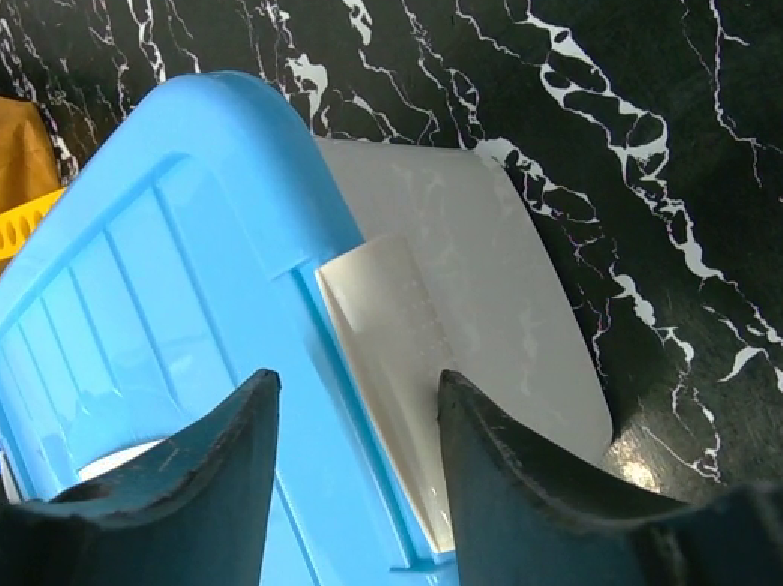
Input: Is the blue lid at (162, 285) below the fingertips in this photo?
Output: No.
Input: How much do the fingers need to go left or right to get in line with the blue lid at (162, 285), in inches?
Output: Best guess: 2.8 inches to the left.
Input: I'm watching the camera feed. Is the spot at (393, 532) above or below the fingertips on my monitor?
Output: In the picture, the spot at (393, 532) is below the fingertips.
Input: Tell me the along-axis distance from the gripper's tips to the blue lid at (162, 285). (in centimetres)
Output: Looks like 6.2 centimetres.
